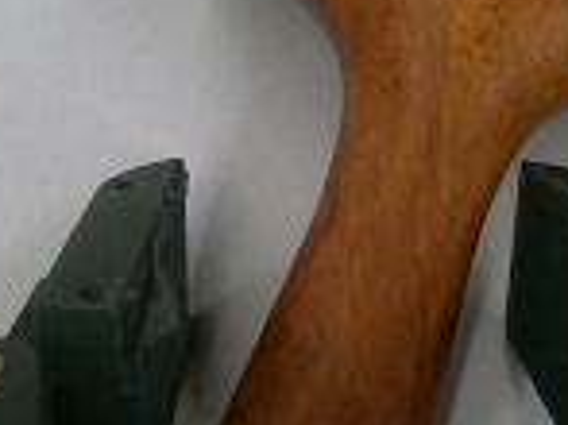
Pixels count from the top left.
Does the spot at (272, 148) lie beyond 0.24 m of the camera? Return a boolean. false
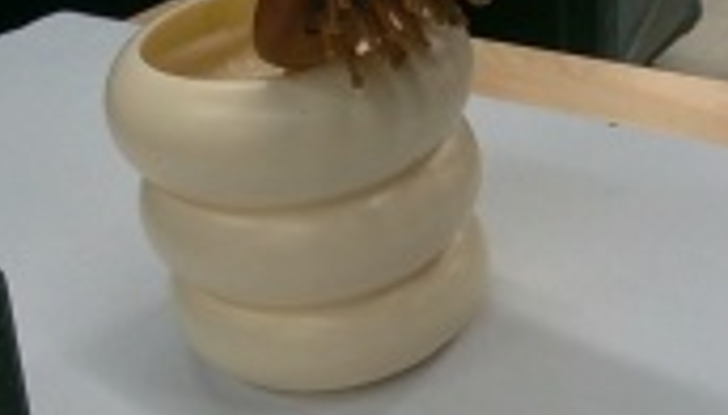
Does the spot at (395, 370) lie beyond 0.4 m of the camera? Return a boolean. false
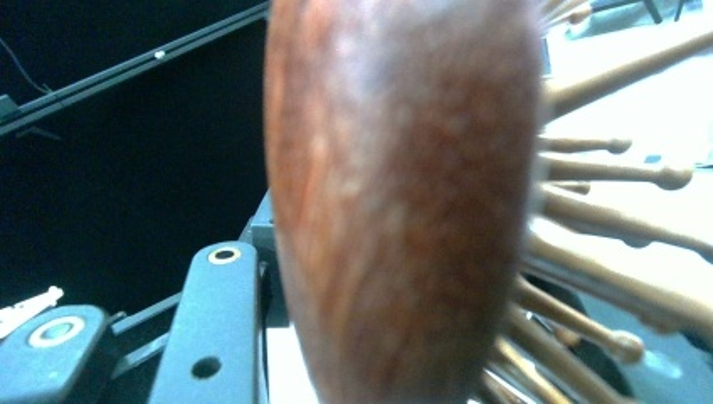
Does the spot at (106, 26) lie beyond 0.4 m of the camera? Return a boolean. true
